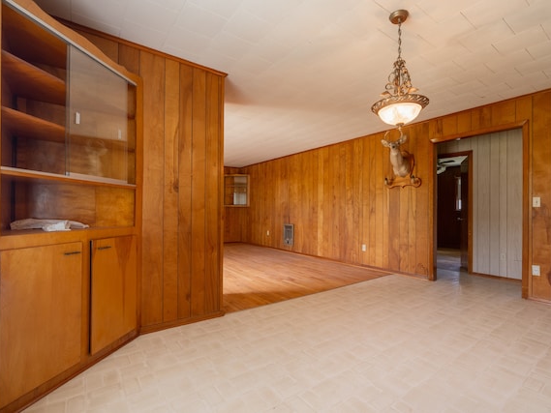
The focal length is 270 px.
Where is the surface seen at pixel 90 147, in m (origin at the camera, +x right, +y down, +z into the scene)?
(-1.40, -0.45, 2.15)

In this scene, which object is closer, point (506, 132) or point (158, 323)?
point (158, 323)

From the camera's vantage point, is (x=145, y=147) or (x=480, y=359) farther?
(x=145, y=147)

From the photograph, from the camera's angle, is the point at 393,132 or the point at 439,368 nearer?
the point at 439,368

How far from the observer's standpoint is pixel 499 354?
1934 mm

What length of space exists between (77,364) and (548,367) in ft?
10.3

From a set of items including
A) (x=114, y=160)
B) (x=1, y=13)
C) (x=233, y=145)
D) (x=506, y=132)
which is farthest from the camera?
(x=233, y=145)

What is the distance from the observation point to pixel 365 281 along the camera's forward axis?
405 cm

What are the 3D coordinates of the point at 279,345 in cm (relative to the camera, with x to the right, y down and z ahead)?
(4, 110, 215)

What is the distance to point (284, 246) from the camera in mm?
7251

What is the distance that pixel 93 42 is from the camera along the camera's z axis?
2234mm

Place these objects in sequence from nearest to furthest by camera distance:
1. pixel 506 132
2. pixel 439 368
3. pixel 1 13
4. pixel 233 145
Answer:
pixel 1 13
pixel 439 368
pixel 506 132
pixel 233 145

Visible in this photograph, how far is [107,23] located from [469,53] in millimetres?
3009

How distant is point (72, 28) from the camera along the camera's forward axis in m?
2.13

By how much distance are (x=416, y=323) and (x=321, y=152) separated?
170 inches

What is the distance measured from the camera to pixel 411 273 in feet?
14.2

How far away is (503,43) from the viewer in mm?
2184

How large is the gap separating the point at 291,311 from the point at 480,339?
1680 mm

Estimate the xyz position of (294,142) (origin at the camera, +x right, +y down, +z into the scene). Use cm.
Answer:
(43, -136, 579)

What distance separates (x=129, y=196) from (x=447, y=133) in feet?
13.8

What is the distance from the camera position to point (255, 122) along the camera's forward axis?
4430mm

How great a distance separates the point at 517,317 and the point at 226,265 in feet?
14.1

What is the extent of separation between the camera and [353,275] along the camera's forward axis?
450 centimetres
